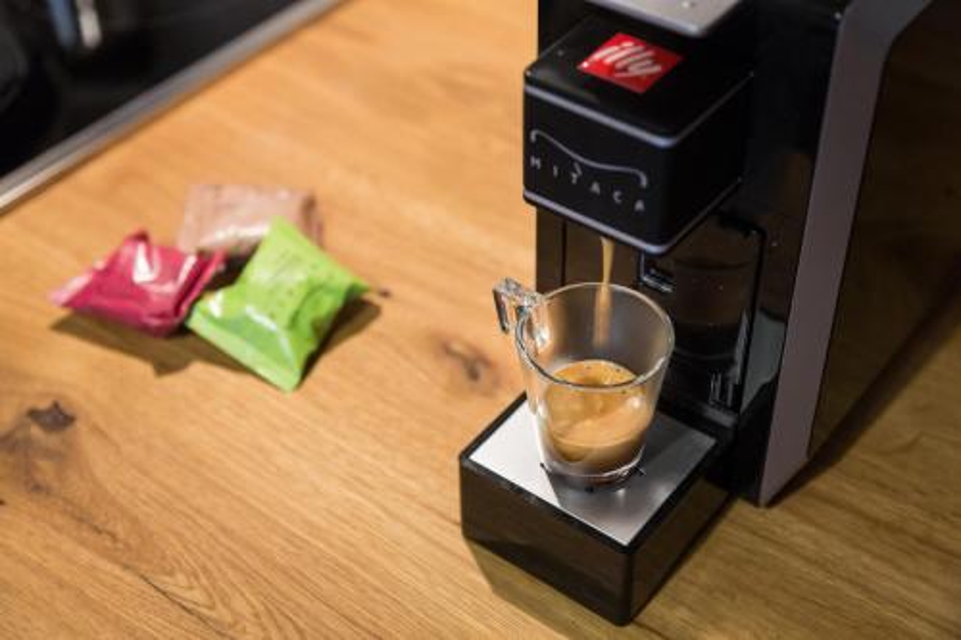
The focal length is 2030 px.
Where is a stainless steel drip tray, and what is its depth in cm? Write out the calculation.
Location: (604, 502)
Edges: (469, 458), (685, 481)
Size in pixels = sqrt((685 - 469)**2 + (481 - 458)**2) = 217 px
Real size ~ 9.1 cm
Distance from the camera = focal length * real size / size in pixels = 2030 * 9.1 / 217 = 85.1 cm
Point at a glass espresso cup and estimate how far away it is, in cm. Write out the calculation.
Location: (589, 373)
Edges: (571, 285), (612, 483)
Size in pixels = sqrt((612 - 571)**2 + (483 - 285)**2) = 202 px
Real size ~ 8.4 cm
Distance from the camera = focal length * real size / size in pixels = 2030 * 8.4 / 202 = 84.4 cm
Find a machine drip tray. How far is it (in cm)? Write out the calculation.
Location: (589, 521)
Edges: (462, 498), (706, 523)
Size in pixels = sqrt((706 - 462)**2 + (523 - 498)**2) = 245 px
Real size ~ 10.3 cm
Distance from the camera = focal length * real size / size in pixels = 2030 * 10.3 / 245 = 85.3 cm
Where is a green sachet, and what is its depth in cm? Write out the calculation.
Location: (277, 306)
Edges: (229, 354), (327, 256)
Size in pixels = sqrt((327 - 229)**2 + (354 - 256)**2) = 139 px
Real size ~ 6.6 cm
Distance from the camera = focal length * real size / size in pixels = 2030 * 6.6 / 139 = 96.4 cm
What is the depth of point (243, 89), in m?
1.129
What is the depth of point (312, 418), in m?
0.941
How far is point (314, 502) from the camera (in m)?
0.903
